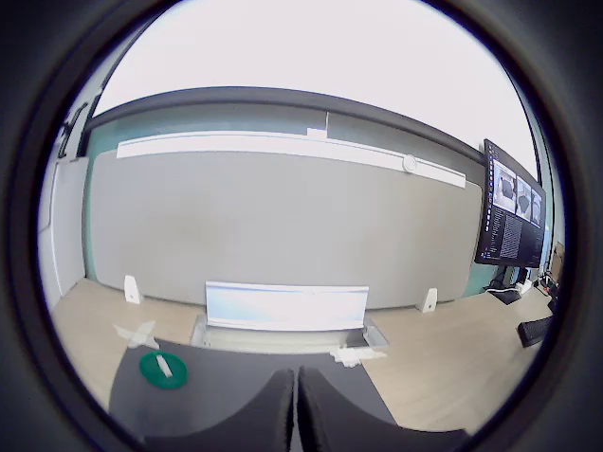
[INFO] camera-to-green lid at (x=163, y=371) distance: 260 millimetres.
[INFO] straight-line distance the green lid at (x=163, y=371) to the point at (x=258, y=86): 480 millimetres.
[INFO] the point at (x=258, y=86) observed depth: 390 millimetres.
